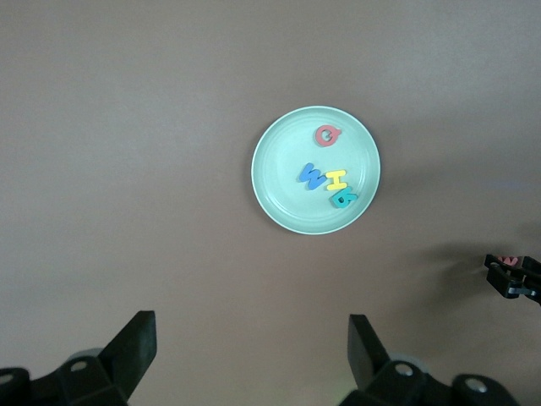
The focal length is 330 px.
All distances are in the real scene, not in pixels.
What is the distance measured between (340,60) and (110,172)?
1.326ft

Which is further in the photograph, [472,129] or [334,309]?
[334,309]

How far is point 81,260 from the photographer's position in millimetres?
565

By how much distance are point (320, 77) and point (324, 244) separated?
271 millimetres

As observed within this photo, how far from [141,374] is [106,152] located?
1.538 feet

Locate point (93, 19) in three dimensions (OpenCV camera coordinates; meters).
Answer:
(-0.265, -0.276, 0.478)

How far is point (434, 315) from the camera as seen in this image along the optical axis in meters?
0.596

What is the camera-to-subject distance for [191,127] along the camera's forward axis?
515 millimetres

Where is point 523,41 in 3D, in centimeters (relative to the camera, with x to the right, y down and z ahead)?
(37.6, -24.9, 49.0)

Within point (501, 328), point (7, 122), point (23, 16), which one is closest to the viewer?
point (23, 16)

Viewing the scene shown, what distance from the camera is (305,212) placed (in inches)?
21.31

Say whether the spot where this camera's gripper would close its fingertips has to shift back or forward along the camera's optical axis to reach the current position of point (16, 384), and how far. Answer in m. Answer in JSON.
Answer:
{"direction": "back", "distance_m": 0.069}

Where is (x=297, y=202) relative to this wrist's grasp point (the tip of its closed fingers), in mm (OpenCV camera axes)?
(51, -69, 373)

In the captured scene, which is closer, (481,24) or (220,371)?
(481,24)

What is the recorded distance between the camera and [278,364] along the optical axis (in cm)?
61.8

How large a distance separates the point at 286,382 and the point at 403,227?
368mm

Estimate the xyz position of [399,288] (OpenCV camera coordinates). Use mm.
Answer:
(225, 147, 582)

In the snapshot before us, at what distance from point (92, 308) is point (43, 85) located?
0.382m

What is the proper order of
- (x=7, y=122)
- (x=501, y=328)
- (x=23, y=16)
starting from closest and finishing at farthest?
(x=23, y=16)
(x=7, y=122)
(x=501, y=328)

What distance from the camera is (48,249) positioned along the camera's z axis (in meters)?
0.560

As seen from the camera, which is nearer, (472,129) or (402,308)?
(472,129)

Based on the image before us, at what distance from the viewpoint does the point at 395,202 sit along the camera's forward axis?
545 millimetres

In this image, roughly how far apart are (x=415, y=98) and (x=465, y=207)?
20.3cm

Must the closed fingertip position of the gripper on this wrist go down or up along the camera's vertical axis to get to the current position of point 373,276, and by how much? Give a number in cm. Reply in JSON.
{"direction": "down", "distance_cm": 6.0}

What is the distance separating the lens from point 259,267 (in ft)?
1.875

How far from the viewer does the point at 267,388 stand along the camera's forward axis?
2.067 ft

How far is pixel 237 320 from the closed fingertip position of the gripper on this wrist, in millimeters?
459
